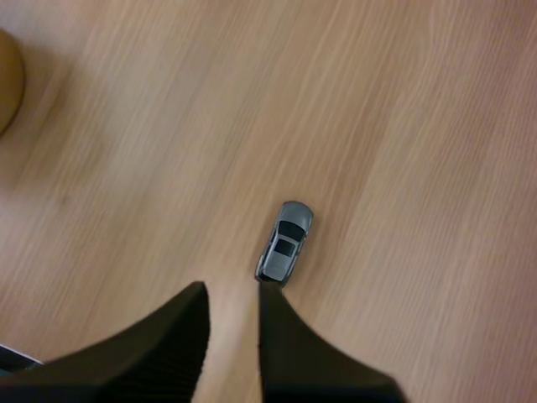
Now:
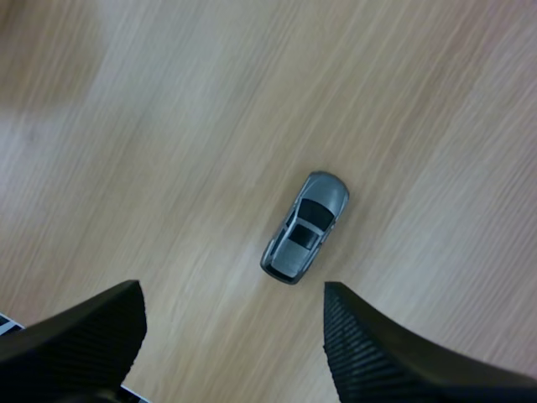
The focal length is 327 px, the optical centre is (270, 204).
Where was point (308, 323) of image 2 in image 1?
hidden
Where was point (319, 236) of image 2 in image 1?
[295, 246]
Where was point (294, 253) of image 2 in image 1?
[279, 261]
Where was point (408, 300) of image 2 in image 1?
[370, 291]
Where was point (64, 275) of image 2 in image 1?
[90, 312]
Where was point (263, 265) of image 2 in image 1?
[257, 275]
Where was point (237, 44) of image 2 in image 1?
[221, 120]
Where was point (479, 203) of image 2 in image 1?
[405, 211]
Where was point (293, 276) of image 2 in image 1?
[281, 280]
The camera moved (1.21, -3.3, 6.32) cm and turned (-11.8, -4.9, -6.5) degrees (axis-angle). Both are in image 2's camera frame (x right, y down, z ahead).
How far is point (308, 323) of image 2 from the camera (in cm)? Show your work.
In image 1: hidden, so can't triangulate
Depth by eye ≈ 20.6 cm
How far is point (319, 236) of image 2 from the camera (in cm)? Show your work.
In image 1: (295, 246)
Lens distortion: small
Without the rotation = (295, 246) rotated by (11.8, 4.9, 6.5) degrees = (322, 183)
Parallax in y = 183 - 236 = -53 px
Pixels from centre = 183 - 204 = -21 px
Depth = (focal length * move down - pixels from centre * move ahead) / parallax = (327 * (-3.3) - (-21) * 6.32) / (-53) = (-1079.1 - (-132.72)) / (-53) = -946.38 / (-53) = 17.9 cm
